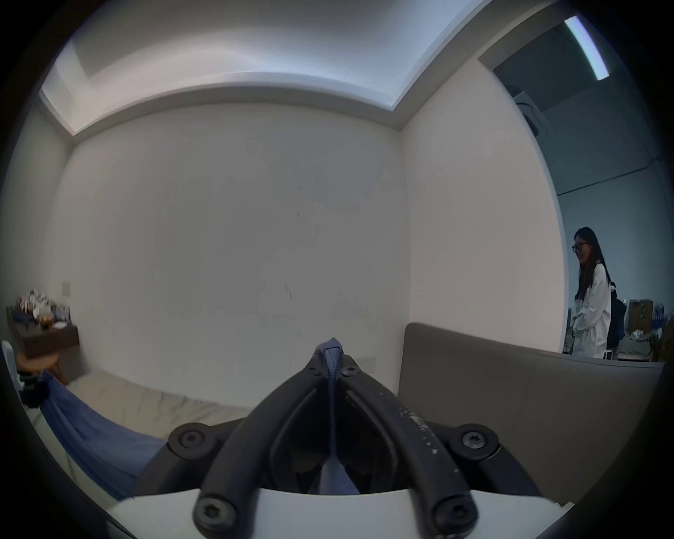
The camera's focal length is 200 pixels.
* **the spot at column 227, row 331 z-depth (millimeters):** 838
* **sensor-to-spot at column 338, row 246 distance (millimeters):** 1017
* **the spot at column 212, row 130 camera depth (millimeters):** 865
